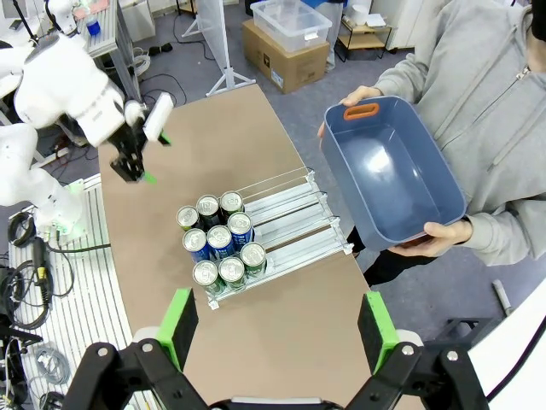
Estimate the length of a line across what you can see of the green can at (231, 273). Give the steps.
True span ≈ 5.0 cm
Opposite edges: (219, 273), (244, 273)
Apparent span = 244 - 219 = 25 px
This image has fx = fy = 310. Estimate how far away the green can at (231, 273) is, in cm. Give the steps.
Distance = focal length · true span / apparent span = 310 · 5.0 / 25 = 62.0 cm
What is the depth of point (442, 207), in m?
0.564
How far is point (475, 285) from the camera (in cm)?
159.9
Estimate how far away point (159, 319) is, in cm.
69.3
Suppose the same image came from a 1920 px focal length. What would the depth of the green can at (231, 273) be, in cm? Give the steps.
Distance = focal length · true span / apparent span = 1920 · 5.0 / 25 = 384.0 cm
